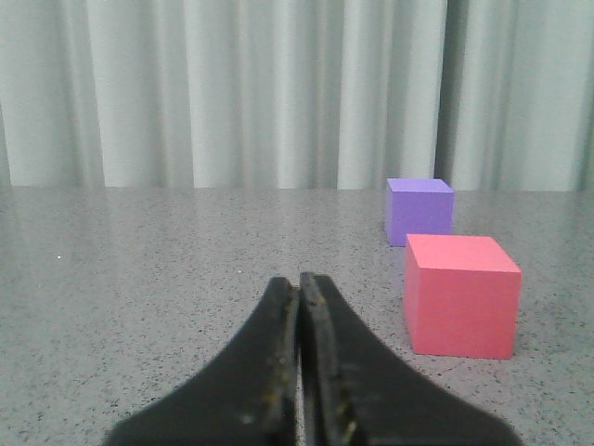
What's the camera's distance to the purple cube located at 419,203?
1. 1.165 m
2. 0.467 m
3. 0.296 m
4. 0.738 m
2
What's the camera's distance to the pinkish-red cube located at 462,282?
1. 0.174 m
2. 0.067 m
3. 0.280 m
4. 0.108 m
3
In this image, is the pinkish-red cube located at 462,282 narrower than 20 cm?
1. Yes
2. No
1
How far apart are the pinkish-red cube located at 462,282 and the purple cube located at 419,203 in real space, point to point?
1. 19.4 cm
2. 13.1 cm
1
